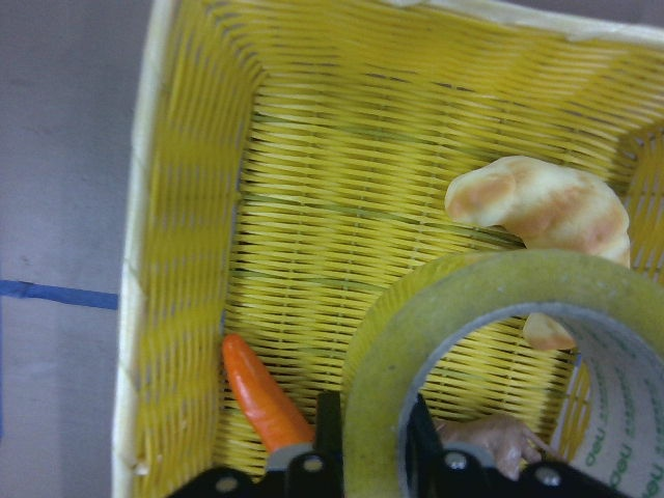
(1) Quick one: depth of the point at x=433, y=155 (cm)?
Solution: 26.0 centimeters.
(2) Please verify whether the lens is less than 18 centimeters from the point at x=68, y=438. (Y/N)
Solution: N.
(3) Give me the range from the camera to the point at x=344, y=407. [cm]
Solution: 13.1 centimeters.
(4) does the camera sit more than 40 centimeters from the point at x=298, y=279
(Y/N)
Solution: N.
